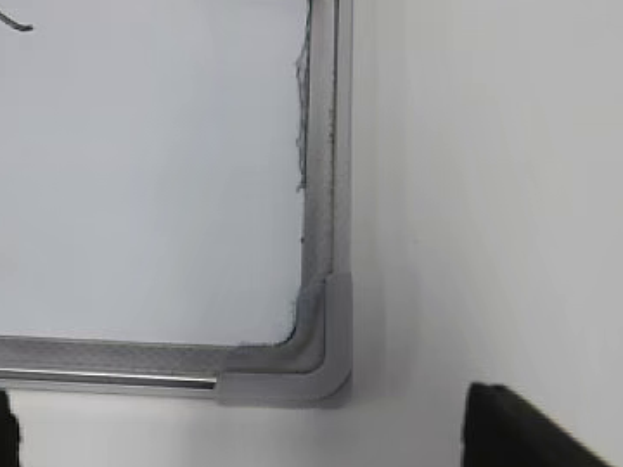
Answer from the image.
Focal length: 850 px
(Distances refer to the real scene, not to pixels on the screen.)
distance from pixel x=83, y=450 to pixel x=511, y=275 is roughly 16.8 centimetres
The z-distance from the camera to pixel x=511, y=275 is 32.1 centimetres.
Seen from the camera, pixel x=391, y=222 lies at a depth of 32.7 centimetres.
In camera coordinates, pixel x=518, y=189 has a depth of 33.4 centimetres.
